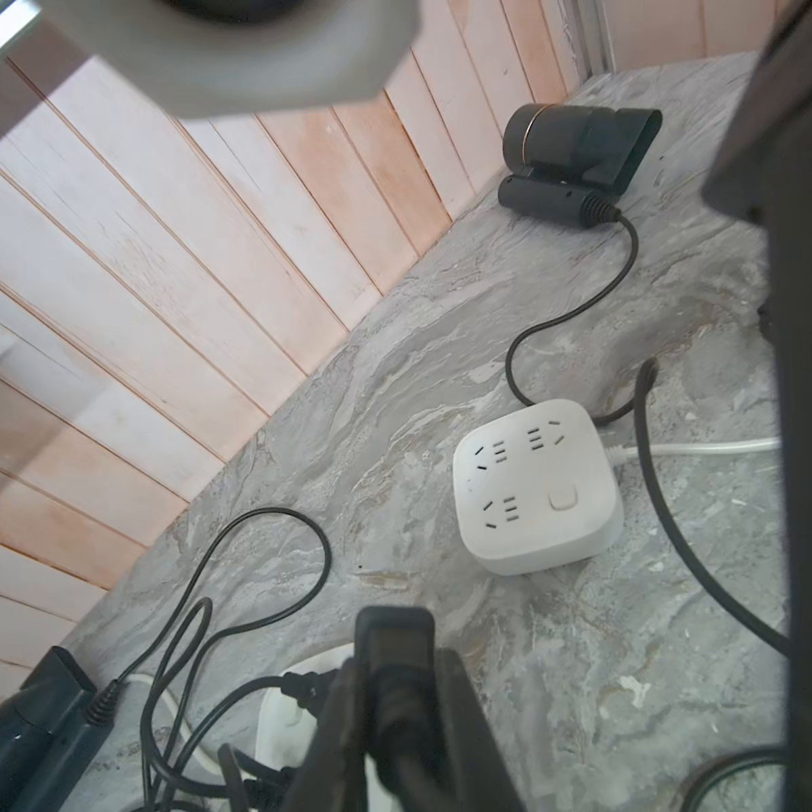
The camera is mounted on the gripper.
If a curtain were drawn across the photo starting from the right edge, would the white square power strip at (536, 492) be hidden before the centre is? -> yes
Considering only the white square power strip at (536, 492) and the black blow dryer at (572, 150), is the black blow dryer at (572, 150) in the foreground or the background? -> the background
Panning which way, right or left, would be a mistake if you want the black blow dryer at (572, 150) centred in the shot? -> left
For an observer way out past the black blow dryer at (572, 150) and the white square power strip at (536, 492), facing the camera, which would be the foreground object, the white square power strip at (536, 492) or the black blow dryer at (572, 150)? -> the black blow dryer
